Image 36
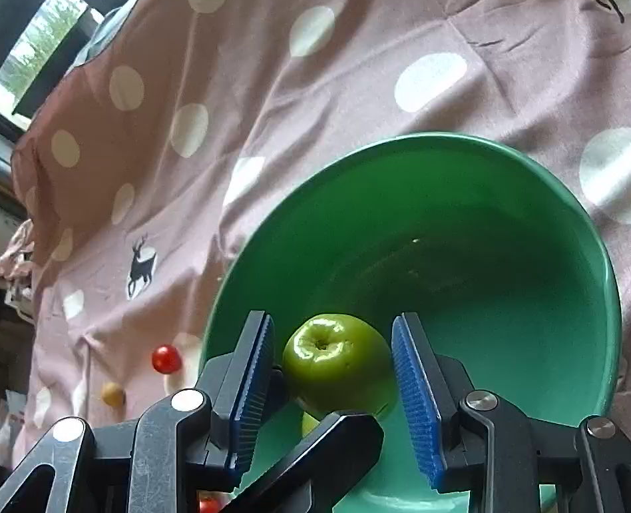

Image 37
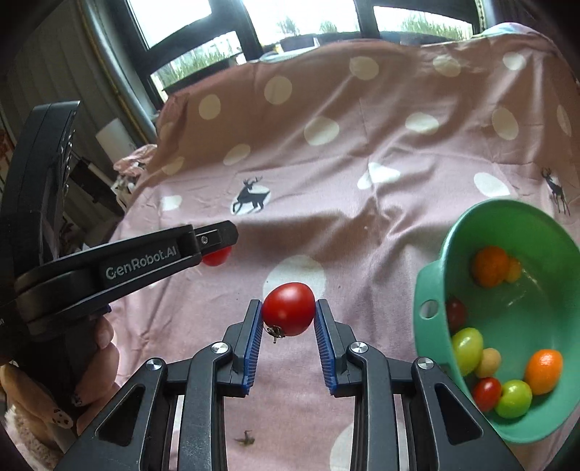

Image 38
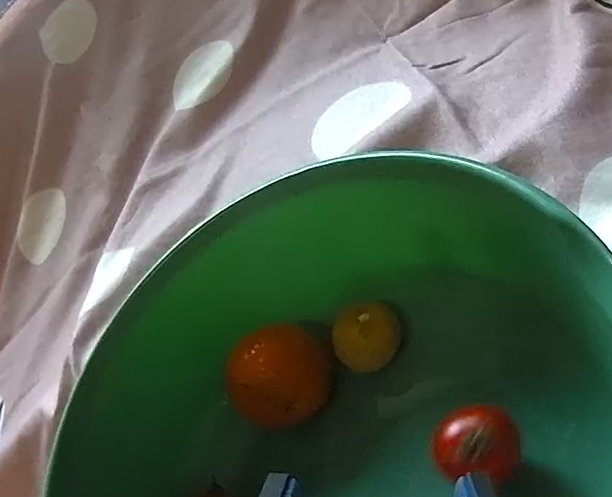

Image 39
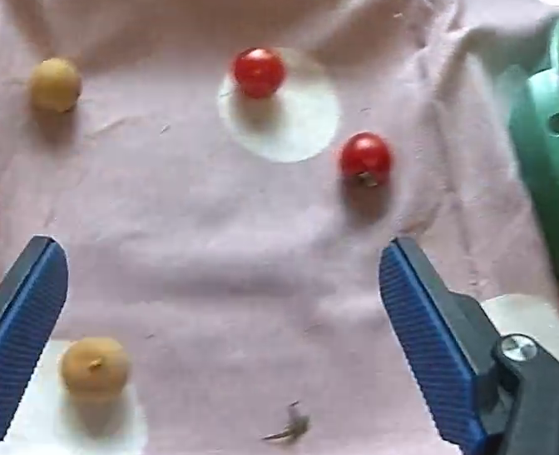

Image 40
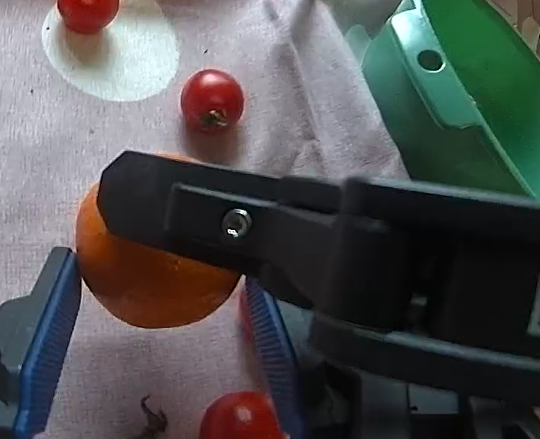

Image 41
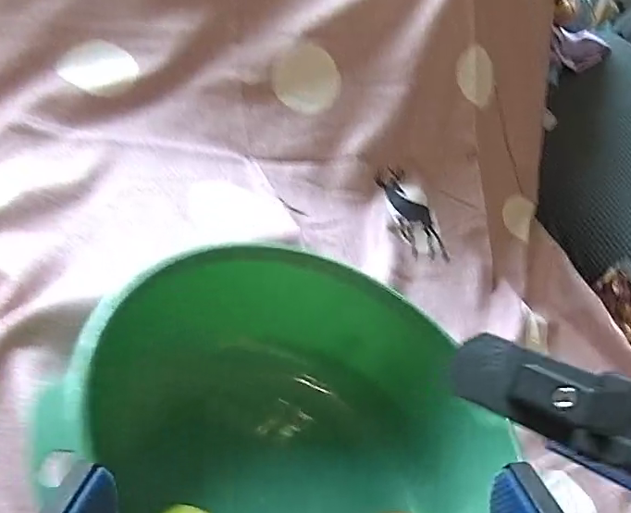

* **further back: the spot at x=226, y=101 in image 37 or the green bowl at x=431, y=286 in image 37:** the spot at x=226, y=101 in image 37
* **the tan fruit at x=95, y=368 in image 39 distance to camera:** 17.4 cm
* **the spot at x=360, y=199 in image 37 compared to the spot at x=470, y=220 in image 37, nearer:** the spot at x=470, y=220 in image 37
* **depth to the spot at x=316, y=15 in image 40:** 24.5 cm
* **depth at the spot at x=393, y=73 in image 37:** 32.9 cm
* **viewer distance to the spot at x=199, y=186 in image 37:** 43.0 cm
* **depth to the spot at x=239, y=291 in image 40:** 18.0 cm
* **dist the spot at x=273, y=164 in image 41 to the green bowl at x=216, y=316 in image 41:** 25.0 cm
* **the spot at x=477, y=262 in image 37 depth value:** 15.6 cm
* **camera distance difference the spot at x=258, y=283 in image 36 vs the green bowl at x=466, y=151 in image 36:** 6.9 cm
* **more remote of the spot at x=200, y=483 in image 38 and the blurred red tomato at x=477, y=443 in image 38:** the spot at x=200, y=483 in image 38
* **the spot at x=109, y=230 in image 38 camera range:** 42.3 cm
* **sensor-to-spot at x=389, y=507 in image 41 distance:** 28.4 cm
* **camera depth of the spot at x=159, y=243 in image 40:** 9.0 cm
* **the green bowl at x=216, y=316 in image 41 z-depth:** 28.4 cm
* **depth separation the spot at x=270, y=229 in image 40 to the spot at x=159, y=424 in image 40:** 7.3 cm
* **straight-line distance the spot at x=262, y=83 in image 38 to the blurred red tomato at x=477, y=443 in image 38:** 33.3 cm
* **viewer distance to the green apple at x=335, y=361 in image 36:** 11.6 cm
